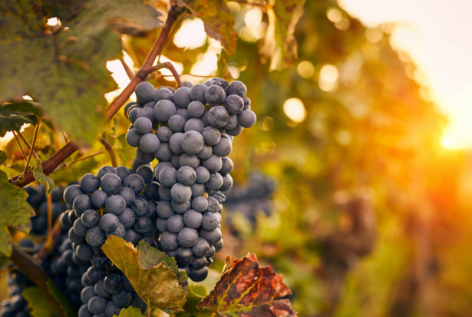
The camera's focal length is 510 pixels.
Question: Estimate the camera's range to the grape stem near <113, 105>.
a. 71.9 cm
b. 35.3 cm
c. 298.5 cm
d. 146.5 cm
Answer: b

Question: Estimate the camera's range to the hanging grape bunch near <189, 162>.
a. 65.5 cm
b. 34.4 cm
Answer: b

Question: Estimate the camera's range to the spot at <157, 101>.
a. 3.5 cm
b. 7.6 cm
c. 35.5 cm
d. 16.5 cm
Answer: c

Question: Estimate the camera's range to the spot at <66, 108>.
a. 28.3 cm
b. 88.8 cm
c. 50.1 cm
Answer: a

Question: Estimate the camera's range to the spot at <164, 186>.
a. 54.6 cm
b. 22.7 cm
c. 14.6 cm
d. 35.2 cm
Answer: d

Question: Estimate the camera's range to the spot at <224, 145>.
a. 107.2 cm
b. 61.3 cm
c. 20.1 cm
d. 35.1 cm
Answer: d

